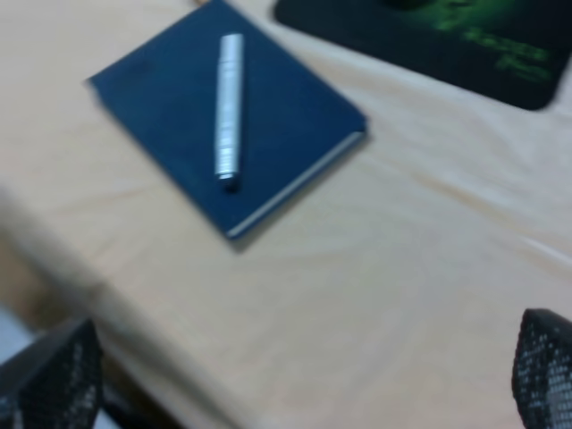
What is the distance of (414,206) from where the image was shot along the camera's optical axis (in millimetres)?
418

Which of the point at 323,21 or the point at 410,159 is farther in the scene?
the point at 323,21

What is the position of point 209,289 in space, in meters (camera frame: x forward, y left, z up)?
(0.398, 0.055, -0.053)

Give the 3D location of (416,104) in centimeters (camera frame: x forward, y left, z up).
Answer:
(46.2, -11.4, 9.7)

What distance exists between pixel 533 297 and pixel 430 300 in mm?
70

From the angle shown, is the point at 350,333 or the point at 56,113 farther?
the point at 56,113

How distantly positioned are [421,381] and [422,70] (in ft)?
0.87

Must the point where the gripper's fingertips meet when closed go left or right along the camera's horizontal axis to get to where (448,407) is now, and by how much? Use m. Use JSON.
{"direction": "right", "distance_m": 0.101}

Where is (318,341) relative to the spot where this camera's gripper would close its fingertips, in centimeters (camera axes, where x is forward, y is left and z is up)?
(25.5, -1.9, -5.5)

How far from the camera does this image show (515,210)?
0.41 metres

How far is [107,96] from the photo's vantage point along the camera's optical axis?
470 mm

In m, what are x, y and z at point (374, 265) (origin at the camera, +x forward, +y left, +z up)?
(0.398, -0.067, -0.035)

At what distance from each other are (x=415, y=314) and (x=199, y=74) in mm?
272

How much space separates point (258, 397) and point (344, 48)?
12.25 inches

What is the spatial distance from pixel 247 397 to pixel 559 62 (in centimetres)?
37.5

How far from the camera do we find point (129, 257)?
415mm

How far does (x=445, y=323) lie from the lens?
0.38 metres

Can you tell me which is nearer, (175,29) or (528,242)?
(528,242)

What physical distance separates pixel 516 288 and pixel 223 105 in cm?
26.3

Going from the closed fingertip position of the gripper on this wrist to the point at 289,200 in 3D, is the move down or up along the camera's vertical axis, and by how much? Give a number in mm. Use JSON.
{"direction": "up", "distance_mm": 45}

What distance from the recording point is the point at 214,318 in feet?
1.27

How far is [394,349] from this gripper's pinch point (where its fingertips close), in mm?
266

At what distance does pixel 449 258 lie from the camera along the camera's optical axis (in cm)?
39.7

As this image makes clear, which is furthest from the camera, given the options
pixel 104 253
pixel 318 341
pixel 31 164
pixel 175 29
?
pixel 175 29

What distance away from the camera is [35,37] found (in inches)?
20.93

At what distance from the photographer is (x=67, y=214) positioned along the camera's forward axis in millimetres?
436

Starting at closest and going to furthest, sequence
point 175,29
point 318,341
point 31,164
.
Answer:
point 318,341
point 31,164
point 175,29
